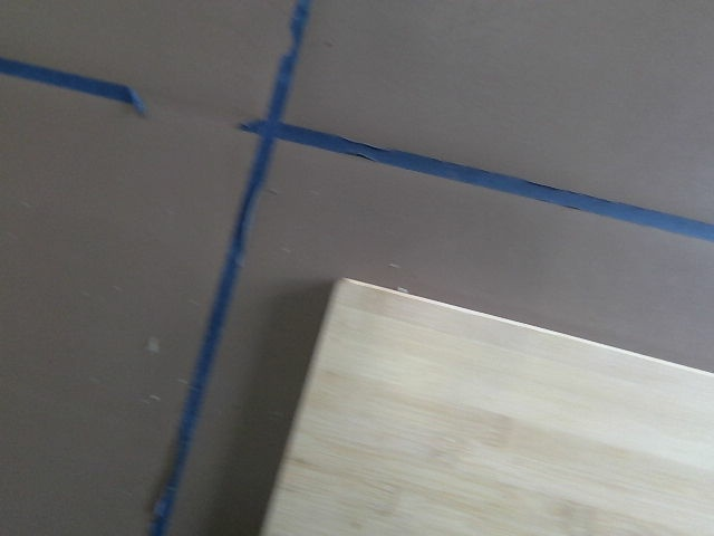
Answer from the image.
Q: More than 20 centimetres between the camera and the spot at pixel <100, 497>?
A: yep
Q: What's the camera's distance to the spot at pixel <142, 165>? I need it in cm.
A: about 32.2 centimetres
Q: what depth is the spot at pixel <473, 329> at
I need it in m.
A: about 0.306 metres
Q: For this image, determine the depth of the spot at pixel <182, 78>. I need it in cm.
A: about 32.2 centimetres
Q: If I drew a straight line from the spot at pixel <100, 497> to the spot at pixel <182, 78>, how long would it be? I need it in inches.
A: about 10.5 inches
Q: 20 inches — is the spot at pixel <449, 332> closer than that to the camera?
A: yep
